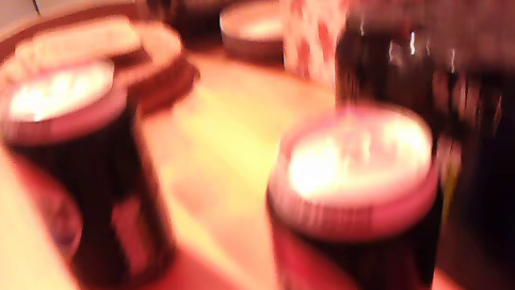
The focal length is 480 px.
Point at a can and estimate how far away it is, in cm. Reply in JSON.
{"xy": [69, 132], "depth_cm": 21.7}
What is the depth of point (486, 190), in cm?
22.2
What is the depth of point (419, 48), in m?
0.232
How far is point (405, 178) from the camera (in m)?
0.155
